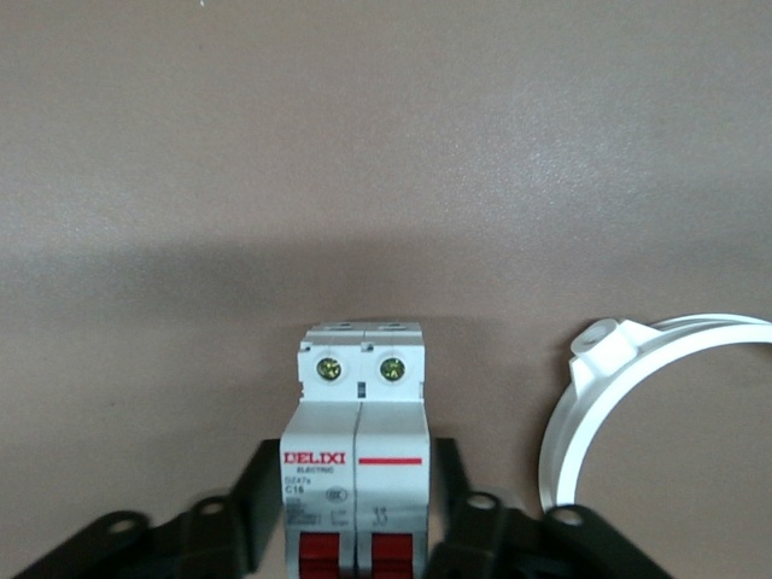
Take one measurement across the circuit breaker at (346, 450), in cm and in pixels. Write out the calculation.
Real span ≈ 3.5 cm
Edge pixels: (281, 450), (428, 450)
Apparent span = 428 − 281 = 147 px
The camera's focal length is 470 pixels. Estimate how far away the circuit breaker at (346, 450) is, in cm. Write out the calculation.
Depth = focal length × real span / apparent span = 470 × 3.5 / 147 = 11.2 cm
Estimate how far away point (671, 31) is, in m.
0.152
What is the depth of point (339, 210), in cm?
16.3
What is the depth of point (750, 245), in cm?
16.1
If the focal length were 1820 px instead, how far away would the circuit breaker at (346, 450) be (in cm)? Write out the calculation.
Depth = focal length × real span / apparent span = 1820 × 3.5 / 147 = 43.3 cm
